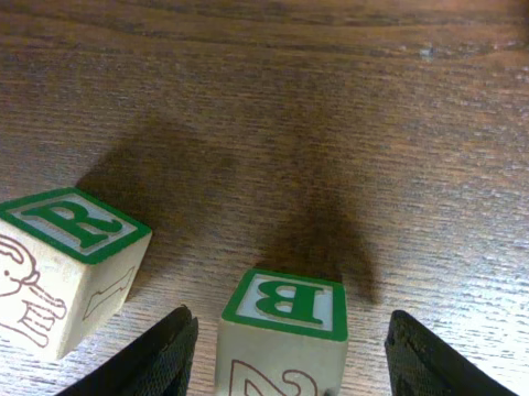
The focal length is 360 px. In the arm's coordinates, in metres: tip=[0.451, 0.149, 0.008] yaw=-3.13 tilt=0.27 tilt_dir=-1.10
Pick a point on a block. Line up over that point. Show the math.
Block: pixel (57, 253)
Spot straight below the gripper: (288, 328)
Gap right in the picture: about -0.052 m
Gap up in the picture: about 0.024 m
Picture right, in the arm's axes = (cos(yaw), sin(yaw)) = (cos(-3.13), sin(-3.13)) = (-1.000, -0.012)
Picture up, in the arm's axes = (-sin(yaw), cos(yaw)) = (0.012, -1.000)
Move = gap right * picture right + gap up * picture up = -0.052 * (-1.000, -0.012) + 0.024 * (0.012, -1.000) = (0.052, -0.023) m
New position = tip + move = (0.451, 0.149) + (0.052, -0.023) = (0.503, 0.126) m
Length of the move = sqrt(0.052^2 + (-0.023)^2) = 0.057 m
Already lined up (within 0.02 m)? 0.057 >= 0.02, so no
